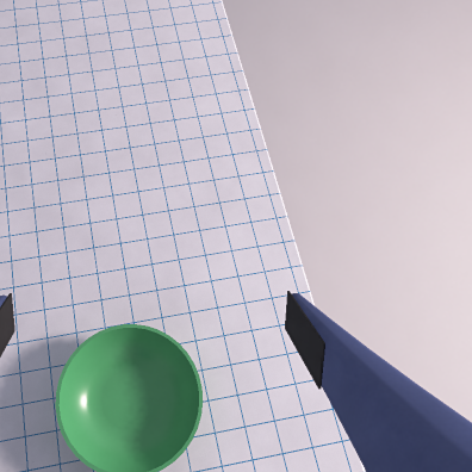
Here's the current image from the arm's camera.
1. Advance the TCP 20 inches along its approach direction: would it remain short of the bowl @ (129,401)?
[A] No
[B] Yes
A
2. Vertically, in the gripper's view, how far is the bowl @ (129,401) from the jaws' center line?
[A] 8 inches up
[B] 8 inches down
B
3. How far are the pincers' tips from the point at (241,416)?
[A] 13 inches
[B] 19 inches
A
4. need to line the fingers up with the bowl @ (129,401), which way, left or right?
[A] right
[B] left
B
5. is the point at (67,308) more right than the gripper fingers
[A] No
[B] Yes
A
6. How far back from the lens is the point at (67,308)?
[A] 12 inches
[B] 48 inches
[C] 30 inches
[D] 19 inches
D
